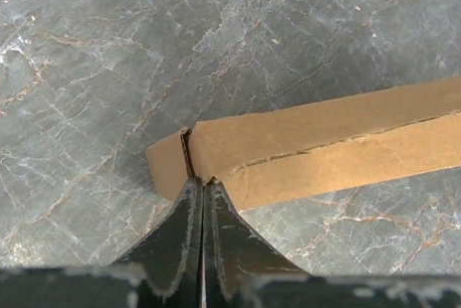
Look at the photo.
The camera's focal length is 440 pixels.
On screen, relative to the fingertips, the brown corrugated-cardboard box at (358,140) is higher.
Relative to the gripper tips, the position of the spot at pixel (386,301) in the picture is lower.
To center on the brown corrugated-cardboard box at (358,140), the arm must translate right.
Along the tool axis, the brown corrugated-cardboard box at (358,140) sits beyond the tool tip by 0.8 in.
